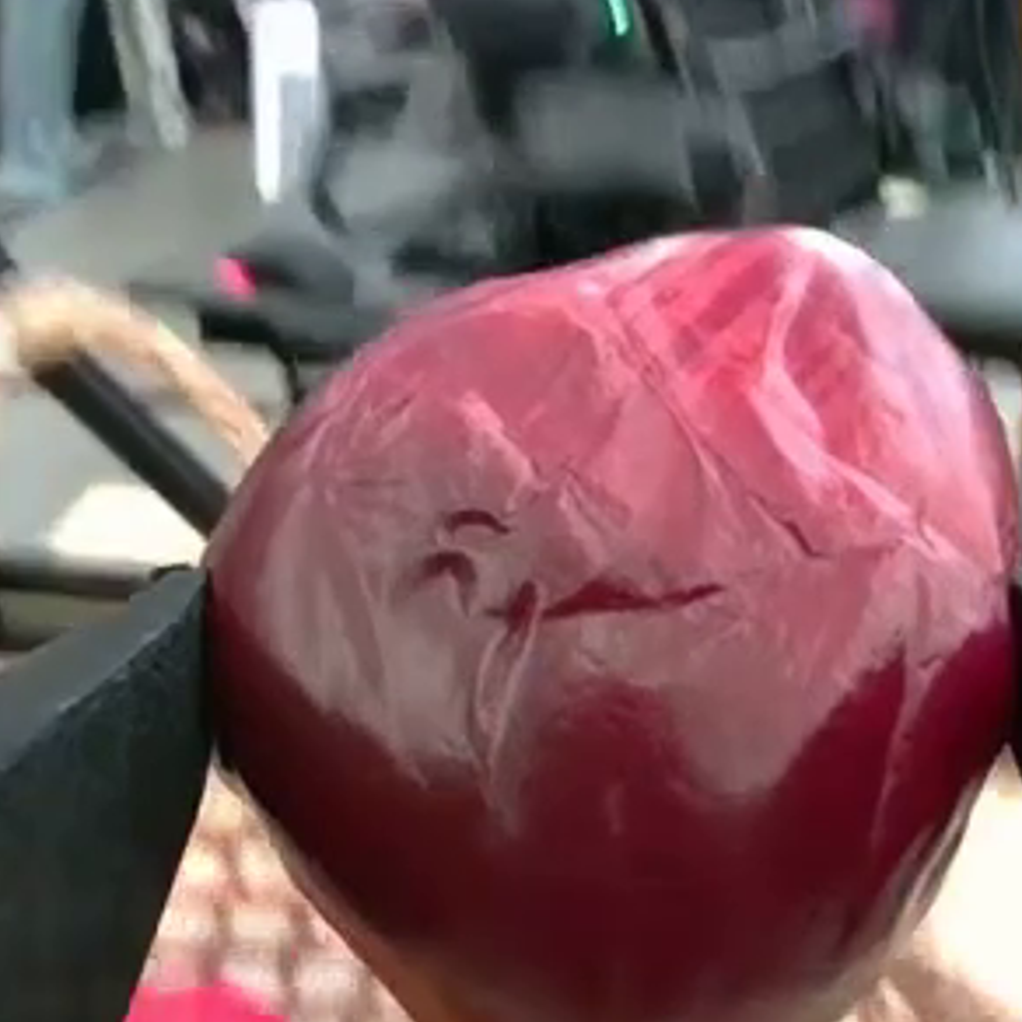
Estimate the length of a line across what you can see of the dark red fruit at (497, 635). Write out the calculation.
Actual span ≈ 6.7 cm
Opposite edges: (215, 635), (1013, 635)
Apparent span = 1013 - 215 = 798 px
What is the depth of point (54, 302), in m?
0.232
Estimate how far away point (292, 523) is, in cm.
9.6
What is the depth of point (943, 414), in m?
0.096
